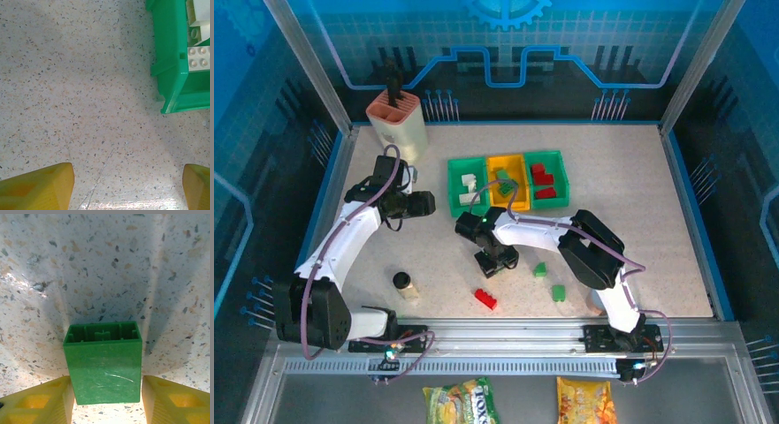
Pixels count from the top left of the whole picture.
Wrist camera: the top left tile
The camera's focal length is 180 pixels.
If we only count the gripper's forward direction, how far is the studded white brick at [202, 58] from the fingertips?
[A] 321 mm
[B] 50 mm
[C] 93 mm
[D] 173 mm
D
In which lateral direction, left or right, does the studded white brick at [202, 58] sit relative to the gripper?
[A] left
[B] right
B
